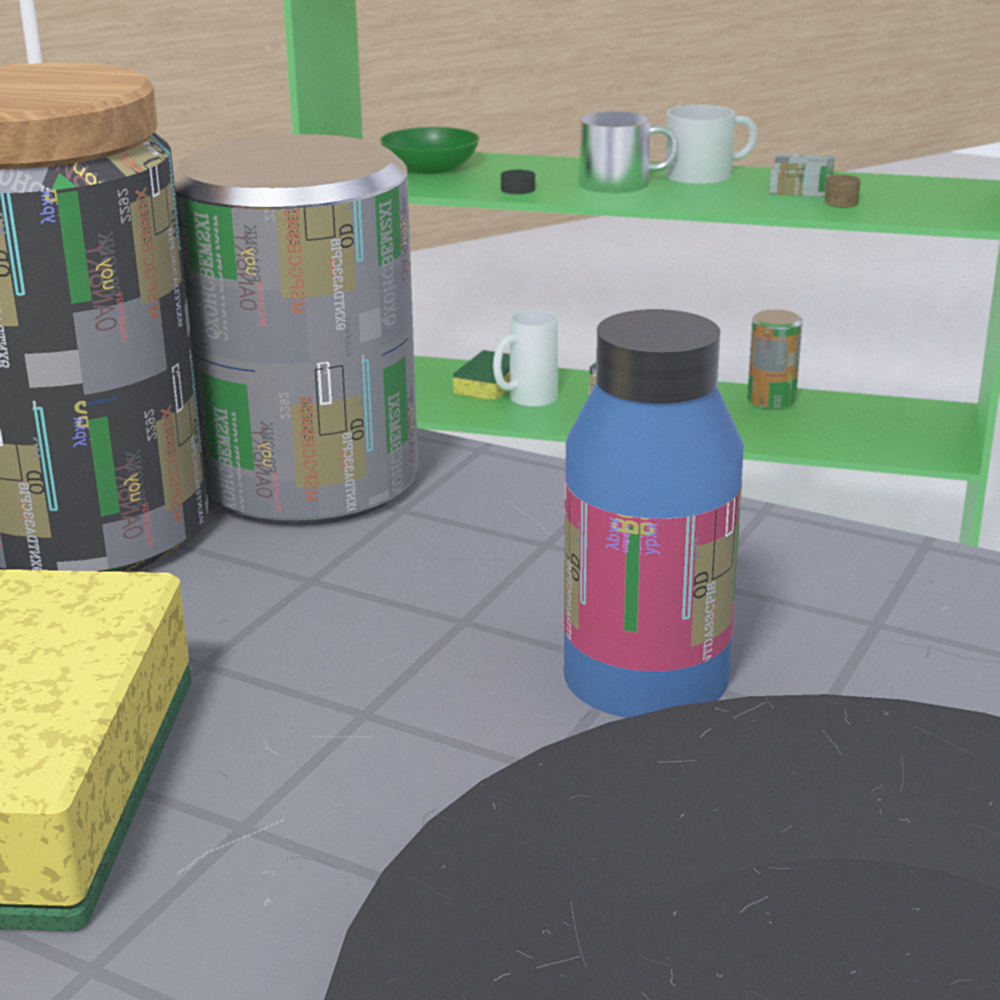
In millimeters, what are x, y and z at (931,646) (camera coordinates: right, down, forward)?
(120, 41, 437)

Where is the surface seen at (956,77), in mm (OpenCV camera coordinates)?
(1299, -1202, 4485)

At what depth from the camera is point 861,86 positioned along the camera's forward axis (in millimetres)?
4317

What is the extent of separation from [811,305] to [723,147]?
148.5 cm

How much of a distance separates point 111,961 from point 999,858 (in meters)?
0.192

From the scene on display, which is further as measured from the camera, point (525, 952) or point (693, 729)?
point (693, 729)

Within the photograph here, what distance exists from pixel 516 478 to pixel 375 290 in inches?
3.57

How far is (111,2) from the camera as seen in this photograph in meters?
3.207

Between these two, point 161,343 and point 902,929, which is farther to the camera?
point 161,343

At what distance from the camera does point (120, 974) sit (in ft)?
1.070

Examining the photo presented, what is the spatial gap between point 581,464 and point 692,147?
1663 millimetres

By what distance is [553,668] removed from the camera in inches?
16.88

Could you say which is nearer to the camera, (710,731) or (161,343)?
(710,731)

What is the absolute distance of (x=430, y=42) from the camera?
3.605 meters

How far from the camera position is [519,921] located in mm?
324

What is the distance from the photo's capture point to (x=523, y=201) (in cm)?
192.9

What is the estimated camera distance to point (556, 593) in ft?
1.526
